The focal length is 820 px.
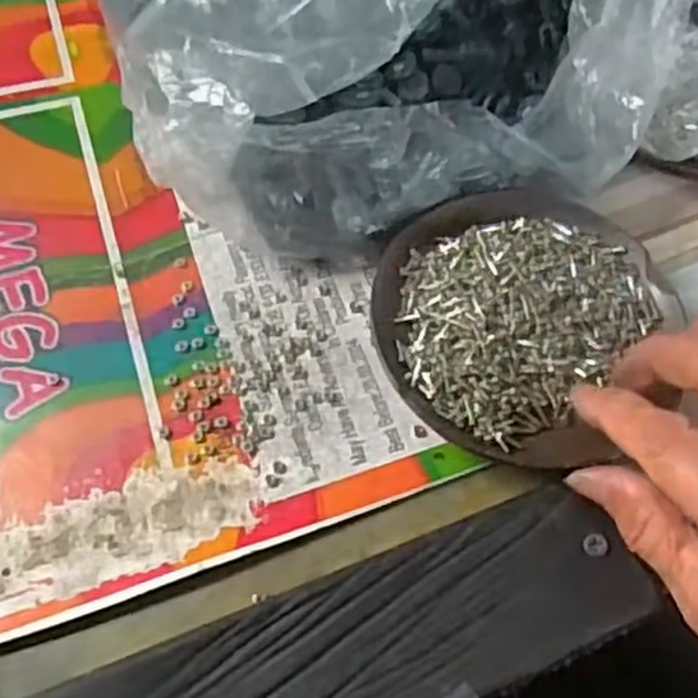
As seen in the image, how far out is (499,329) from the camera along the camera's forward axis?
0.960ft

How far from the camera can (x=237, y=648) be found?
25.0cm

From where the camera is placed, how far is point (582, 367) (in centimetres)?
29.4

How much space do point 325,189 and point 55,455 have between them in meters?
0.136

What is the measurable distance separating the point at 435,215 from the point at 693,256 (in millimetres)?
111

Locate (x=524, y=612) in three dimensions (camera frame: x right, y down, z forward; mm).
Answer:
(55, 81, 258)

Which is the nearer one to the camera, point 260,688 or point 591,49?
point 260,688

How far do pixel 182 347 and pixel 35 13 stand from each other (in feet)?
0.683

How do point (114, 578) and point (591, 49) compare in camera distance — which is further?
point (591, 49)

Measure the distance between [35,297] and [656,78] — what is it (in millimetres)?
266

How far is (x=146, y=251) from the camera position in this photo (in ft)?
1.086

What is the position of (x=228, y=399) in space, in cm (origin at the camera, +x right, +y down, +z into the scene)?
(-4.3, 1.8, 29.8)

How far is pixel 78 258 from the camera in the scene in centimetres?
32.8

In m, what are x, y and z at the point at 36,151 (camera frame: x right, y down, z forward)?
(-0.134, -0.085, 0.353)

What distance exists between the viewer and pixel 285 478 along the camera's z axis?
0.930 feet

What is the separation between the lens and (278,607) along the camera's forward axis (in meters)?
0.256

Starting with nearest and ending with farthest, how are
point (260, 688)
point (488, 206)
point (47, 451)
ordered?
point (260, 688)
point (47, 451)
point (488, 206)

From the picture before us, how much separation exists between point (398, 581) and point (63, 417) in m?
0.130

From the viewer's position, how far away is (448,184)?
319 millimetres

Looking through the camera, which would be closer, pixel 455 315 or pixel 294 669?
pixel 294 669

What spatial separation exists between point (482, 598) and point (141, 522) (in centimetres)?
11.2

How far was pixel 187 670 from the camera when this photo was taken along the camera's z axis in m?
0.246

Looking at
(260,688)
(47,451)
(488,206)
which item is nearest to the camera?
(260,688)
